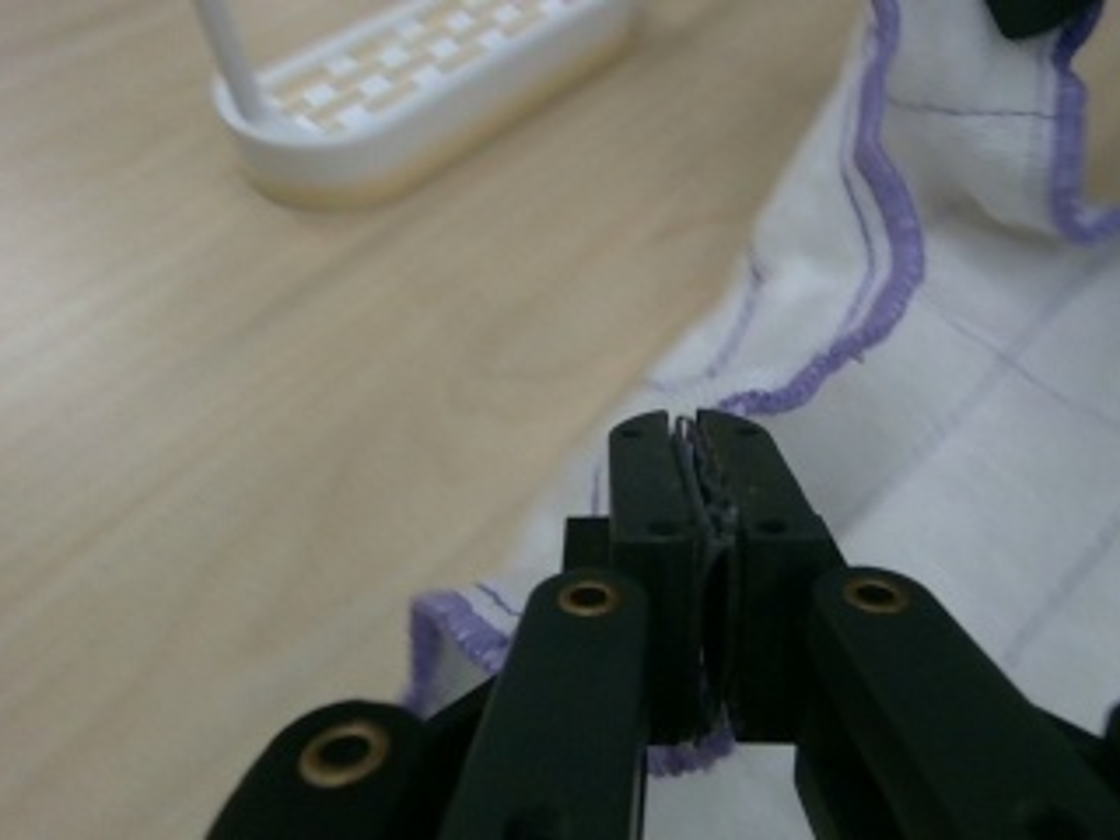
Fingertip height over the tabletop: 67 mm
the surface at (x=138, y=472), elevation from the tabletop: 0 mm
